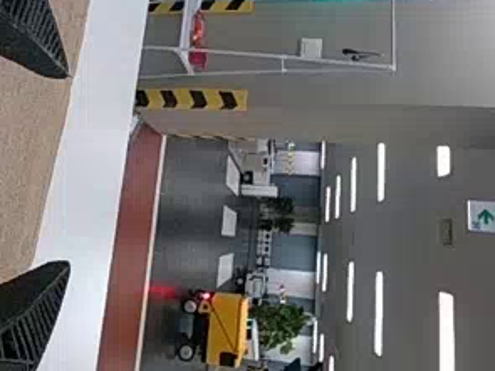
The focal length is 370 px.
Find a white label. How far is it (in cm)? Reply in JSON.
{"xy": [485, 214], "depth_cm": 265.3}
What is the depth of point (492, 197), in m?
2.865
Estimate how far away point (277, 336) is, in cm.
823.7
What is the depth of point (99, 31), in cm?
47.0
